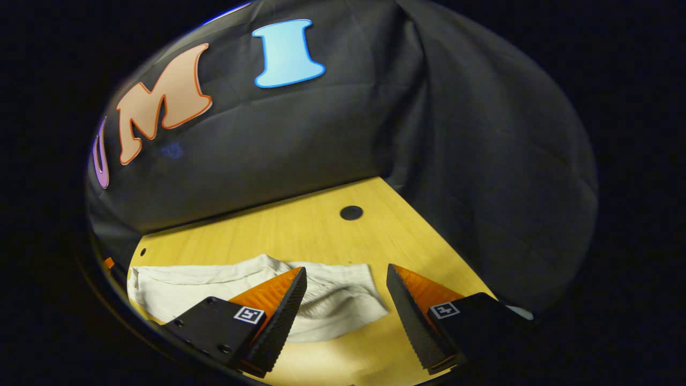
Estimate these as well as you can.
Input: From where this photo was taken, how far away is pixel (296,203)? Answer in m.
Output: 0.475 m.
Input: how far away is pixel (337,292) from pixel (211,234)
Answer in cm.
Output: 41.3 cm.
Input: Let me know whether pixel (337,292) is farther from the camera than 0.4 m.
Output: No.
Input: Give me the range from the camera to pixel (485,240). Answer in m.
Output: 0.427 m.
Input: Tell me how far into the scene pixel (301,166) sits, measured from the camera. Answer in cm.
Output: 42.3 cm.
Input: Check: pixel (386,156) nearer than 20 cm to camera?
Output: No.
